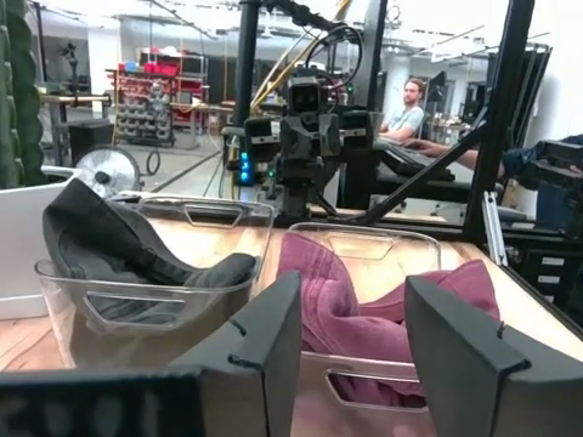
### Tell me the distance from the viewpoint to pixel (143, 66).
415.3 centimetres.

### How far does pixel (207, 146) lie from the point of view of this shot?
432.8 centimetres.

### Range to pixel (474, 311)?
7.9 centimetres.

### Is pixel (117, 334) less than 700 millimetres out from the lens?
Yes.

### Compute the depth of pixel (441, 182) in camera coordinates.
80.6 centimetres.

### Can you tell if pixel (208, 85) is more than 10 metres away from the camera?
No.

